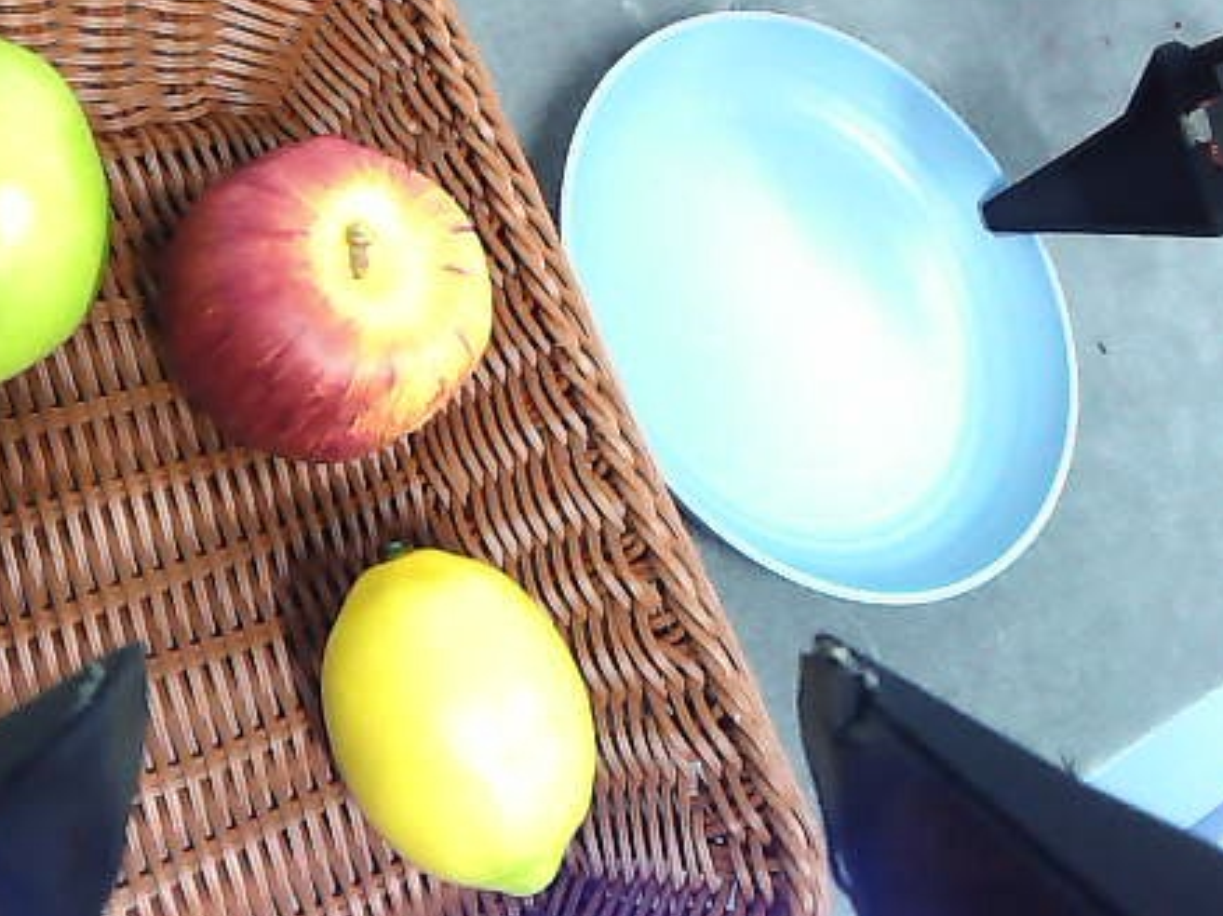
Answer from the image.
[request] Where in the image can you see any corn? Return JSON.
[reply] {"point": null}
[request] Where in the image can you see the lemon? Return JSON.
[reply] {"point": [453, 719]}
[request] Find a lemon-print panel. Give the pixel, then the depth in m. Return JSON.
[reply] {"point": null, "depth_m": null}
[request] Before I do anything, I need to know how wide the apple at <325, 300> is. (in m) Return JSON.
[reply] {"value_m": 0.074}
